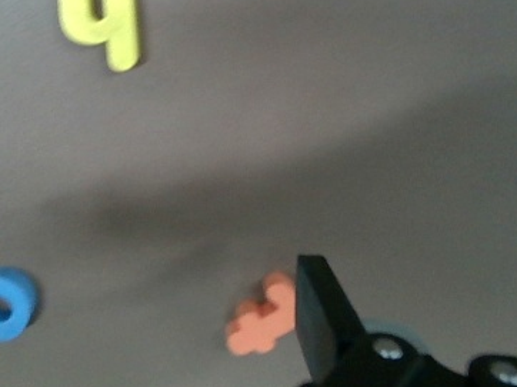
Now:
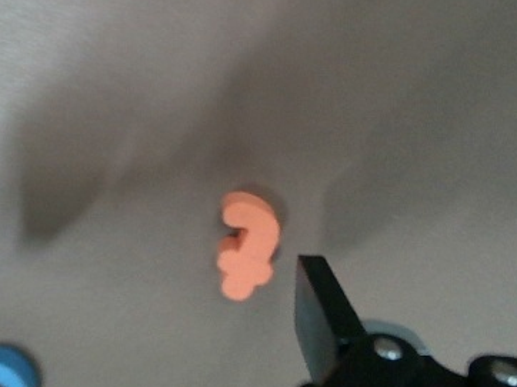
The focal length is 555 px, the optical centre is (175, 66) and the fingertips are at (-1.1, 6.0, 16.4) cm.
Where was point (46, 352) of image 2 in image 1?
[51, 284]
